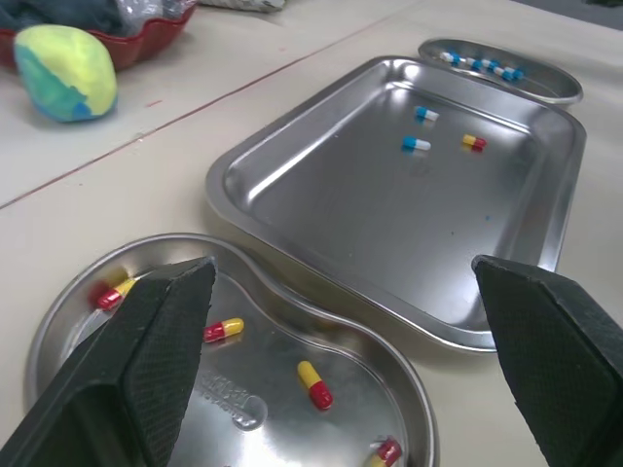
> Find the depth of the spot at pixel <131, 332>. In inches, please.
2.5 inches
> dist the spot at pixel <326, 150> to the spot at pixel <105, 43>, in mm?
206 millimeters
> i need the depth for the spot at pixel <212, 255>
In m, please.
0.208 meters
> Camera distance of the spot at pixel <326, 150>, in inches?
12.2 inches
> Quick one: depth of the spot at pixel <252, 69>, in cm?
39.6 centimeters
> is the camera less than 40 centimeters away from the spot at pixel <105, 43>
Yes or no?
Yes
